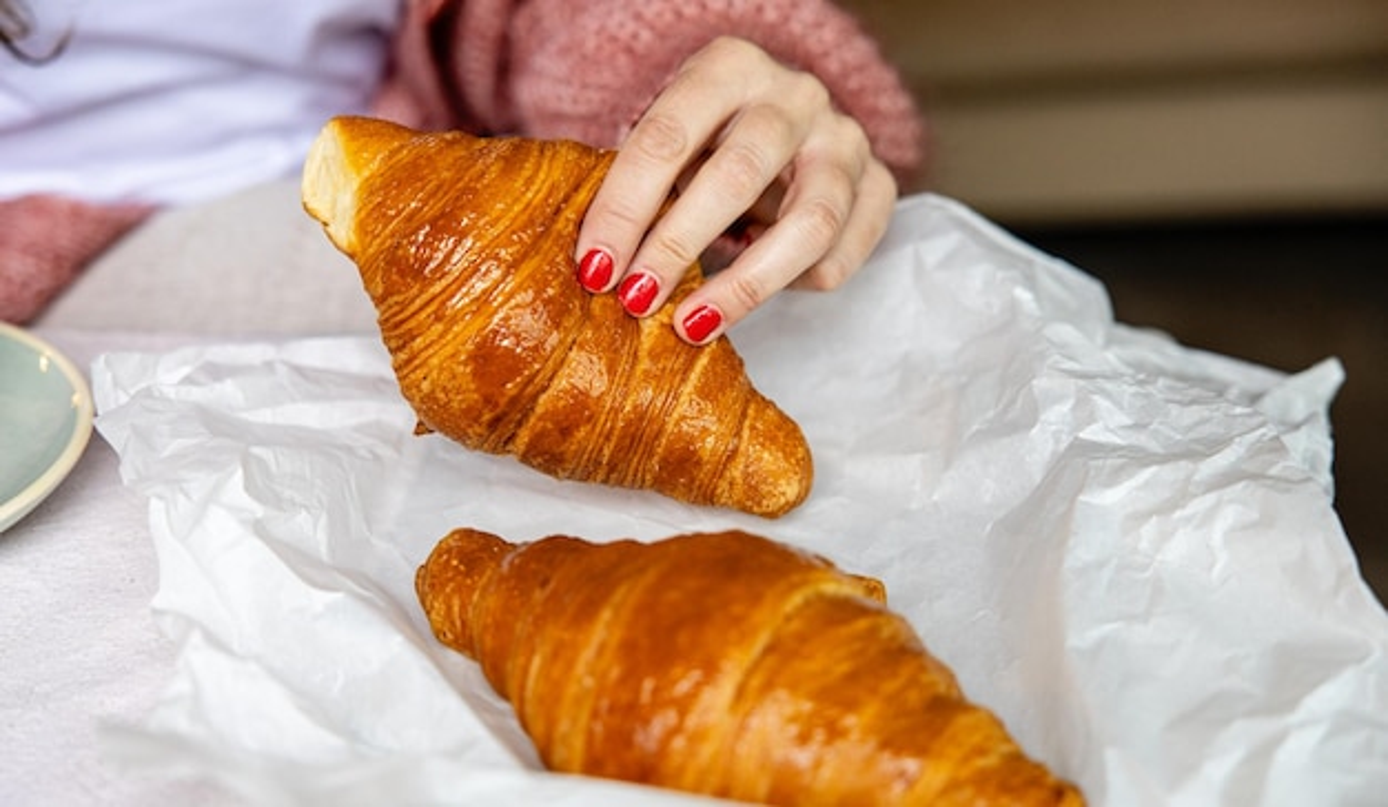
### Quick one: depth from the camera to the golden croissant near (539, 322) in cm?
50.5 cm

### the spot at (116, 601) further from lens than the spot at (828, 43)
nope

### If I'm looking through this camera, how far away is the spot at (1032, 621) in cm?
49.6 cm

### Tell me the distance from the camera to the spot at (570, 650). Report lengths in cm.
44.3 cm

